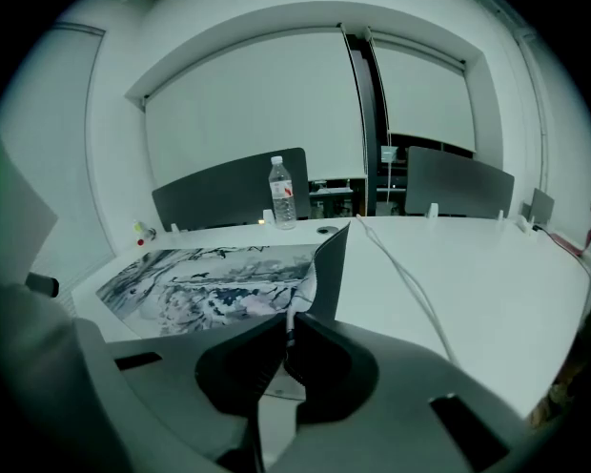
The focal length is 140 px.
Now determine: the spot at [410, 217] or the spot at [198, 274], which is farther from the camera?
the spot at [410, 217]
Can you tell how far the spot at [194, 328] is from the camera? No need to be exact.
6 inches
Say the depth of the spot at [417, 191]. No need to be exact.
17 inches
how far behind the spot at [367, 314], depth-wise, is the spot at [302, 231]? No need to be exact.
11 inches
